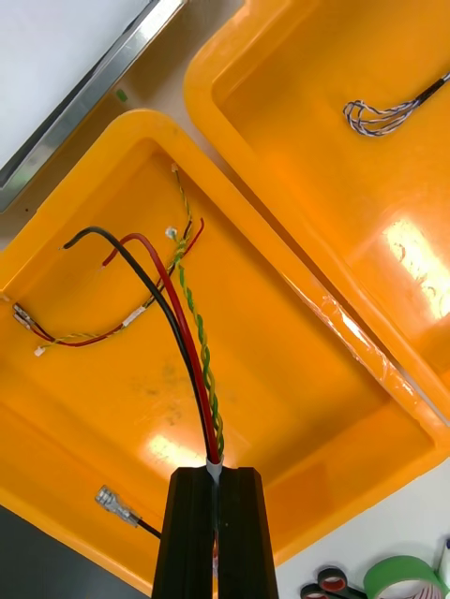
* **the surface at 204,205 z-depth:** 28.1 centimeters.
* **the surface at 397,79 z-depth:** 25.2 centimeters.
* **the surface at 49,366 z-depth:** 32.5 centimeters.
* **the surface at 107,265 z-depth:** 29.4 centimeters.
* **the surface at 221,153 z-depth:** 20.8 centimeters.
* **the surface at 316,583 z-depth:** 44.1 centimeters.
